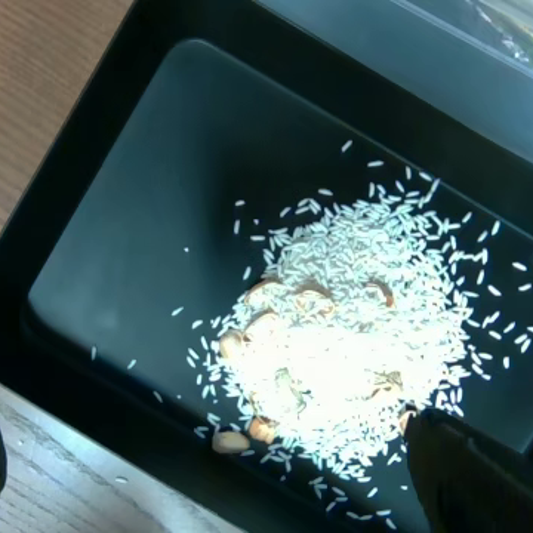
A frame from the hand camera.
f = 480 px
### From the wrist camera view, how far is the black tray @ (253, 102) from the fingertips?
That's about 17.5cm.

